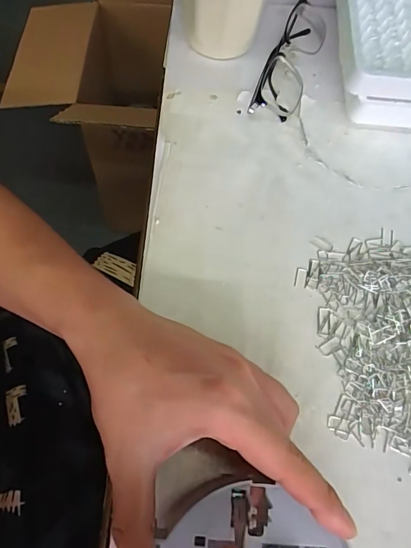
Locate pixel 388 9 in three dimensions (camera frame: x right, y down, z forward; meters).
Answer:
(0.156, -0.226, 0.341)

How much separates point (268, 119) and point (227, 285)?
0.157 m

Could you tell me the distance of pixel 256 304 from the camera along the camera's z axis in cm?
29.4

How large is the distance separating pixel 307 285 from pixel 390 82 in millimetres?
170

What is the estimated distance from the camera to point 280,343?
283mm

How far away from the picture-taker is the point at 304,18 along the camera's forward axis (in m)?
0.393

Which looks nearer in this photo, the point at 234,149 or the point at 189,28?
the point at 234,149

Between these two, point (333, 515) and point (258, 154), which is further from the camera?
point (258, 154)

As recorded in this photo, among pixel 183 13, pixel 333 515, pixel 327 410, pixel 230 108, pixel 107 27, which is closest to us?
pixel 333 515

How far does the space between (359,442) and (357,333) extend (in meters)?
0.070

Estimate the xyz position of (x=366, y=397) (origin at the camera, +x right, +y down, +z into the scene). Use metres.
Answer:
(0.105, 0.080, 0.274)

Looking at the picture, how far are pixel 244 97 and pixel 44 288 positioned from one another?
0.240 meters

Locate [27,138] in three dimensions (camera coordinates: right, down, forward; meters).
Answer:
(-0.524, -0.399, 1.153)

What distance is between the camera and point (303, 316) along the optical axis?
29.3 centimetres

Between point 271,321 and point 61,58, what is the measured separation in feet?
2.645

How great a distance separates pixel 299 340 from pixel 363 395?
0.052 meters

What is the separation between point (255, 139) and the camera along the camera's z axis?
1.124 ft

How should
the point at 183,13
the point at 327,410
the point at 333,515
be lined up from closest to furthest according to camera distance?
the point at 333,515
the point at 327,410
the point at 183,13

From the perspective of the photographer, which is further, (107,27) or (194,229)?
(107,27)

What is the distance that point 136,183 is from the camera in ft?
2.780

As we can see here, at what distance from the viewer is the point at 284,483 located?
20.3 cm

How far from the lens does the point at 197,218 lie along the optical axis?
0.313m

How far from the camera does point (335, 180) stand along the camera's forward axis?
33.7cm
